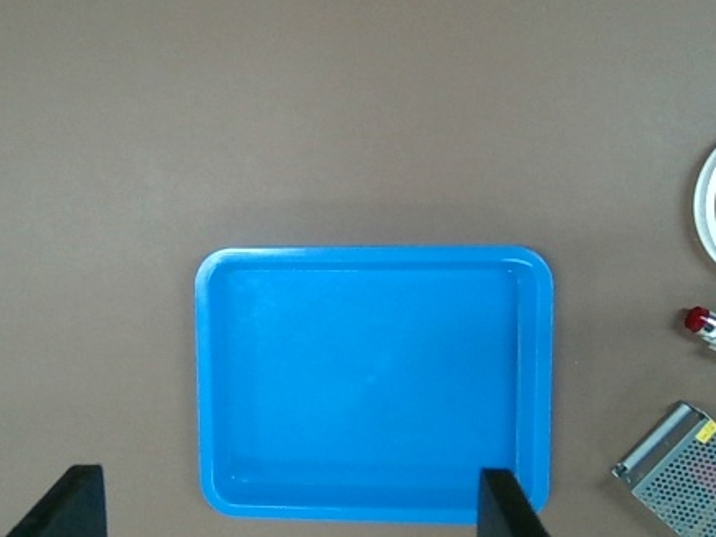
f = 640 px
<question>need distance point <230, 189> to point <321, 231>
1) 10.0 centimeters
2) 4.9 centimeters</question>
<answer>1</answer>
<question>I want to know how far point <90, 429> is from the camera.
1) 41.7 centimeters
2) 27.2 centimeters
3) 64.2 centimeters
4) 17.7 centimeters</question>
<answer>3</answer>
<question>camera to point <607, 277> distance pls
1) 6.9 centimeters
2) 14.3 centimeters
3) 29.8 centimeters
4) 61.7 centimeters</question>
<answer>4</answer>
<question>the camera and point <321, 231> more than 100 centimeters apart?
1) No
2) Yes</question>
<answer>1</answer>
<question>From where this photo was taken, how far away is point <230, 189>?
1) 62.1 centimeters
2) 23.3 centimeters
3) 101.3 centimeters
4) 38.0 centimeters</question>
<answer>1</answer>
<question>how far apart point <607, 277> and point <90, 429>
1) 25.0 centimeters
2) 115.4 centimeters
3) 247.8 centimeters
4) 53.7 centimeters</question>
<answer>4</answer>
